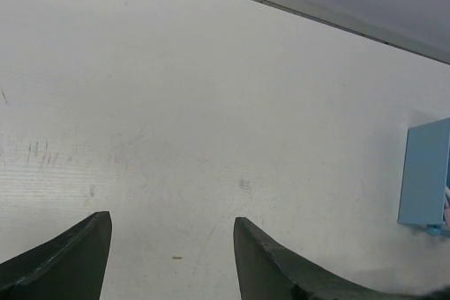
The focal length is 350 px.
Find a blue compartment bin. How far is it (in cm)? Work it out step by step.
Pixel: (436, 146)
Edges: (432, 123), (432, 234)
Size in pixels = 234 - 123 = 111 px
Actual size ≈ 17.5 cm
Distance from the camera = focal length × actual size / size in pixels = 350 × 17.5 / 111 = 55.2 cm
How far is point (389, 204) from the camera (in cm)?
55.5
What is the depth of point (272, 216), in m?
0.468
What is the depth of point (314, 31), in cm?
52.0
